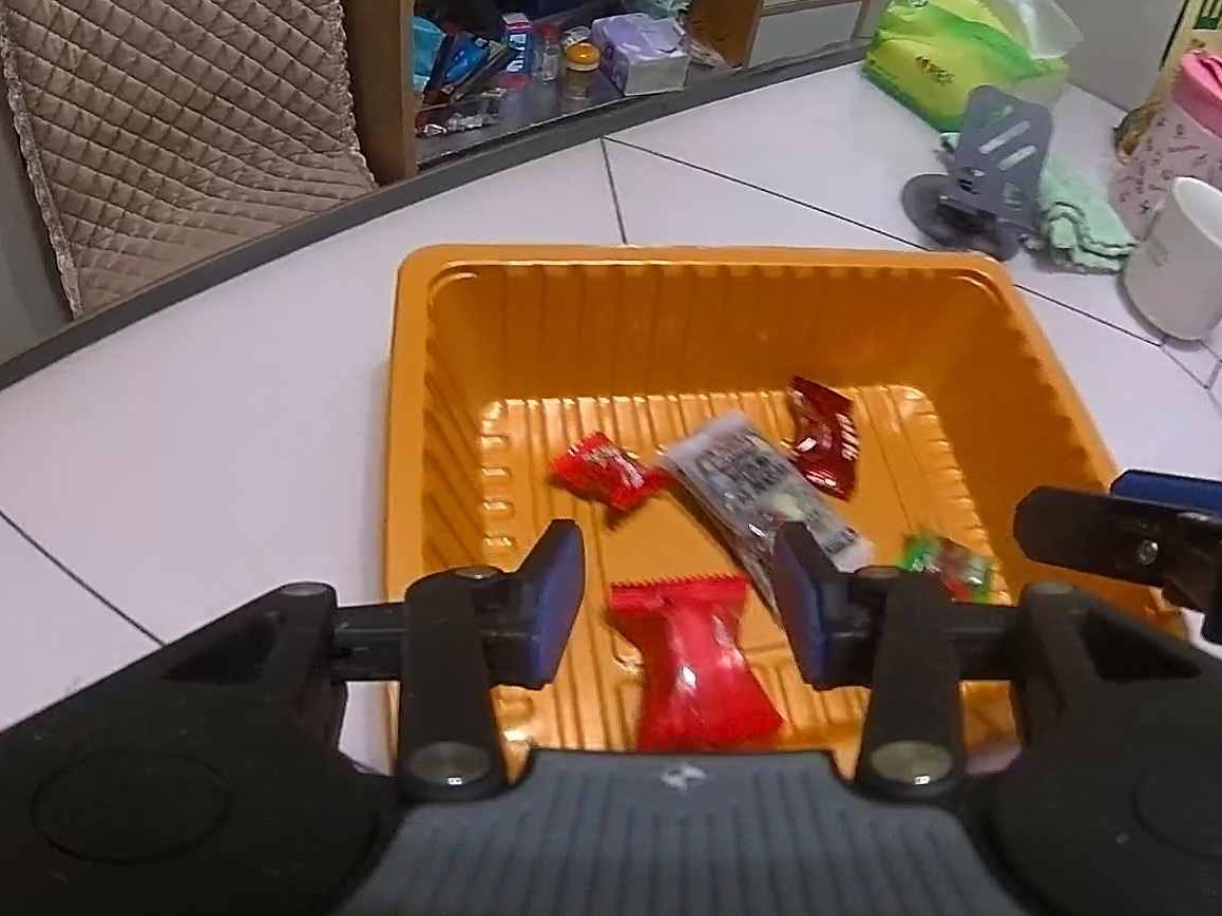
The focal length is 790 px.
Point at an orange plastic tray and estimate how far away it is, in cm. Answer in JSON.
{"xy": [702, 281], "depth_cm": 32.3}
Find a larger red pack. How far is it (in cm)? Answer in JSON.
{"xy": [697, 666], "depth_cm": 24.2}
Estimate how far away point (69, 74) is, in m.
0.632
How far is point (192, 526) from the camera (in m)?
0.266
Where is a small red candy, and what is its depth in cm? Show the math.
Position in the image: (602, 471)
Edge pixels: (565, 451), (649, 501)
Apparent size = √((649 - 565)² + (501 - 451)²) = 98 px
True size ≈ 3.9 cm
Distance = focal length · true size / apparent size = 790 · 3.9 / 98 = 31.4 cm
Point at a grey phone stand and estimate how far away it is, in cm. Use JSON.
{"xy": [991, 170], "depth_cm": 44.5}
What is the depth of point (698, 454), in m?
0.310
